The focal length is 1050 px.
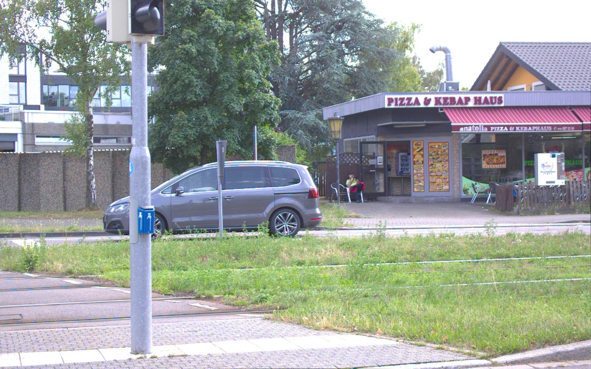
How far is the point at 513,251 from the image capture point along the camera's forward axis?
1706 cm

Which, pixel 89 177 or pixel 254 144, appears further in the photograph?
pixel 89 177

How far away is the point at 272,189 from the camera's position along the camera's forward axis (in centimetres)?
2296

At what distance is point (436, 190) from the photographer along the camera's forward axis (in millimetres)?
39294

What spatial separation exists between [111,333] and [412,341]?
106 inches

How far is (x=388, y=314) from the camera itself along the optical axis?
966cm

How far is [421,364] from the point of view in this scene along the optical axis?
765cm

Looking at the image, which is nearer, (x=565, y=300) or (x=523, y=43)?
(x=565, y=300)

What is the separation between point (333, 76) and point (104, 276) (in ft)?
182

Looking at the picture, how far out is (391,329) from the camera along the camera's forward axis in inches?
353

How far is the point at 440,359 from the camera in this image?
7.85m

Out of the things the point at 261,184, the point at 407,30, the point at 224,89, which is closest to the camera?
the point at 261,184

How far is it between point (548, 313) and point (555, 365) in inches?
85.7

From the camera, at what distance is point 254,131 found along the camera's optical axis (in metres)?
34.1

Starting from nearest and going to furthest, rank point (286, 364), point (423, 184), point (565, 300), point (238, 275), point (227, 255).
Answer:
1. point (286, 364)
2. point (565, 300)
3. point (238, 275)
4. point (227, 255)
5. point (423, 184)

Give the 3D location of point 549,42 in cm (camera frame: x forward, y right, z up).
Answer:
(5049, 1227, 656)

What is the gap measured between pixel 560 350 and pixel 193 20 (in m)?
27.6

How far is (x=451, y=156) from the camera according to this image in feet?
128

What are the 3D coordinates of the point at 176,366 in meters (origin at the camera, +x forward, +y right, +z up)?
(7.62, -0.85, -1.34)

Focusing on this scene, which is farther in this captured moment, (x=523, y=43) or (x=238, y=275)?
(x=523, y=43)

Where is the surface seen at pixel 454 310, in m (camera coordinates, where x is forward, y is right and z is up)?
(9.58, 1.46, -1.17)

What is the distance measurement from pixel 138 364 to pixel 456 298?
4085 millimetres

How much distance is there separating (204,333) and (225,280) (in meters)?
3.85
